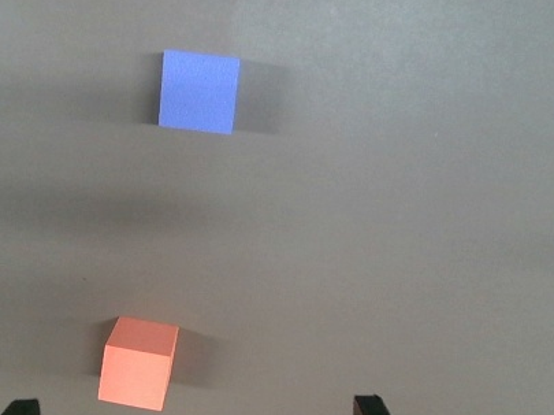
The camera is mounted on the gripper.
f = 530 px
Query: If objects in the photo were listed from top to bottom, which of the blue block at [200, 84] or the orange block at [140, 348] would come earlier?
Result: The blue block.
Query: Sliding a ruler held flat across the picture from its bottom edge upward, which of the blue block at [200, 84] or the orange block at [140, 348] does the ruler reach first?
Result: The orange block.
